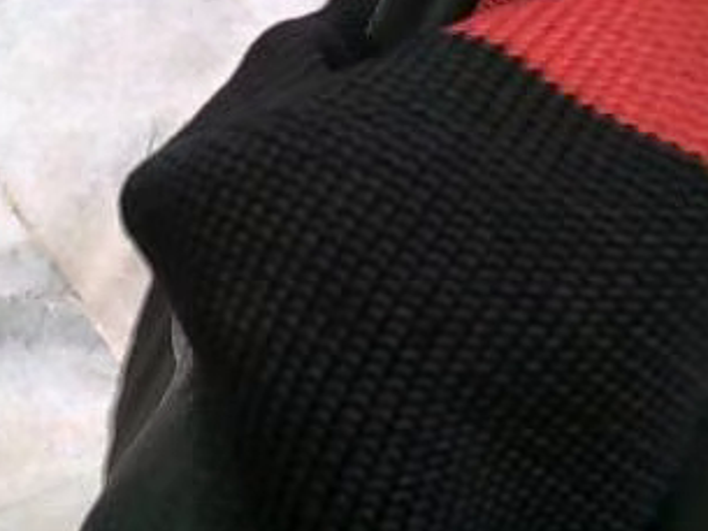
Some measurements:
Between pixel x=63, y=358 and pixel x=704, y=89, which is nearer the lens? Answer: pixel x=704, y=89
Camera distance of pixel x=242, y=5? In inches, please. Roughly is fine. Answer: 40
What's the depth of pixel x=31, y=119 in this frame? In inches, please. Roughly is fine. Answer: 36
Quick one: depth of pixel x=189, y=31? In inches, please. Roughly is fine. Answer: 39
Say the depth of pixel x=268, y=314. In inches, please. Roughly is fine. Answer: 2
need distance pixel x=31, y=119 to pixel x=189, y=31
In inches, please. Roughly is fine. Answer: 8
